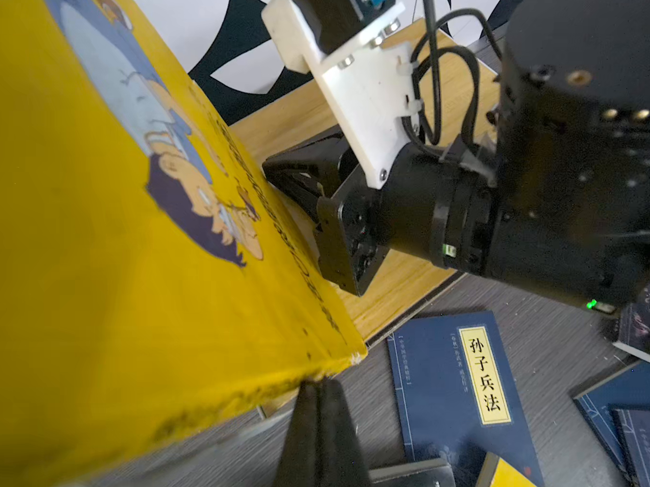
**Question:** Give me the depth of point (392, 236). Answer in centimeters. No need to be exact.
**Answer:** 17 centimeters

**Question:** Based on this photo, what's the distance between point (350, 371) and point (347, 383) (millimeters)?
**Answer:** 13 millimeters

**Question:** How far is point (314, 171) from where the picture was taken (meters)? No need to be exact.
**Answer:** 0.19 meters

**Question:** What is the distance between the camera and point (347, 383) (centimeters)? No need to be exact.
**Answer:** 39 centimeters

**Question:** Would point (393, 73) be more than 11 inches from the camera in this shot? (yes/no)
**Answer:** No

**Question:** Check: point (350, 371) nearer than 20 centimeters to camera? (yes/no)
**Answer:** No

